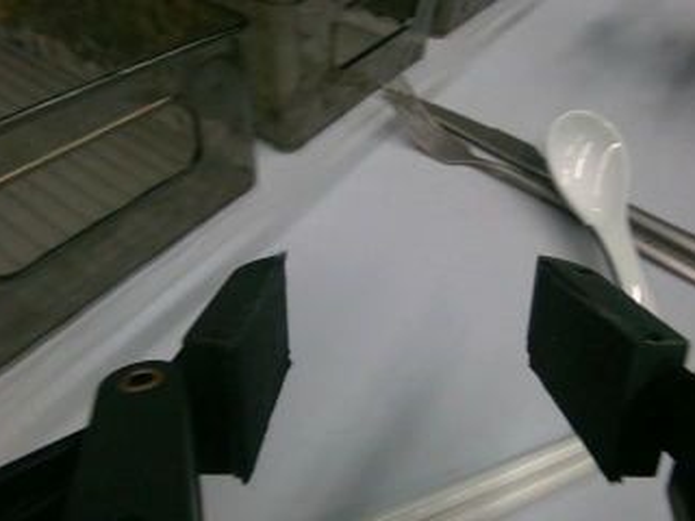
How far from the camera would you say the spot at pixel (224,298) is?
~8.3 cm
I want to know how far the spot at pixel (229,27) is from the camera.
~17.1 cm
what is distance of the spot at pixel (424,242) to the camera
~21.5 cm
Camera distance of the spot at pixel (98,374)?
~16.6 cm
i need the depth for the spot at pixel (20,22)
~28.9 cm
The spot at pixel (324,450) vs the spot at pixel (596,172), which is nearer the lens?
The spot at pixel (324,450)
